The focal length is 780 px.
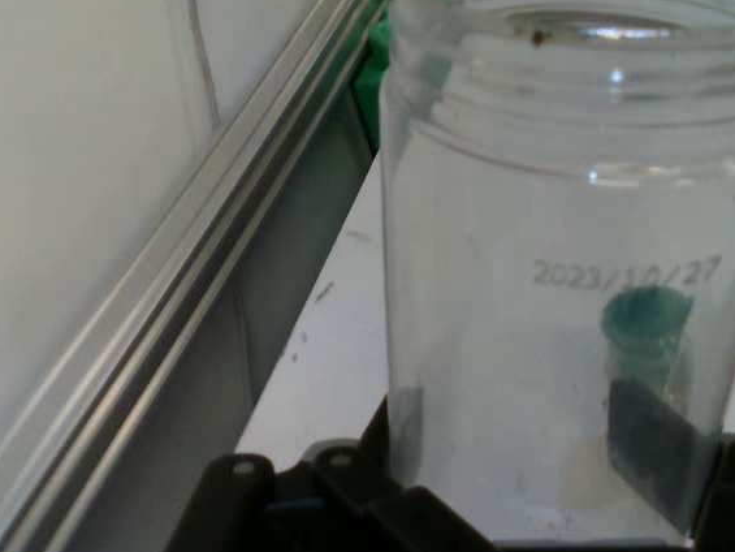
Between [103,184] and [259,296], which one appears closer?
[103,184]

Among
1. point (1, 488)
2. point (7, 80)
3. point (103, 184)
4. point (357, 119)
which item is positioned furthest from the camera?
point (357, 119)

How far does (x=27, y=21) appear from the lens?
1.894ft

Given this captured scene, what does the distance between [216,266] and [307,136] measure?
20.3 cm

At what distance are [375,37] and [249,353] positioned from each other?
0.39 metres

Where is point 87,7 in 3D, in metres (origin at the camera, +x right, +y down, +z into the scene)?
(-0.222, -0.214, 0.632)

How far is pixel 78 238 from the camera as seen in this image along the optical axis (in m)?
0.62

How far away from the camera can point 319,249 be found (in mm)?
956

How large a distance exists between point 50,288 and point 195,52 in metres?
0.28

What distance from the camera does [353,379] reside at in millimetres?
459

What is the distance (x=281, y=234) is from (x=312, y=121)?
0.427 feet

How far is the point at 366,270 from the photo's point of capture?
1.728ft

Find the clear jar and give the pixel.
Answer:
(578, 266)

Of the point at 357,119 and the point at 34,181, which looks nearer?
the point at 34,181

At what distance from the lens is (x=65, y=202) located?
0.61 meters

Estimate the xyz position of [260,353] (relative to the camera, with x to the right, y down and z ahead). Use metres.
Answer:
(-0.115, 0.084, 0.849)

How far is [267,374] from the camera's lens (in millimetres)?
855

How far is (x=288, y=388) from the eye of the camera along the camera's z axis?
0.47 metres
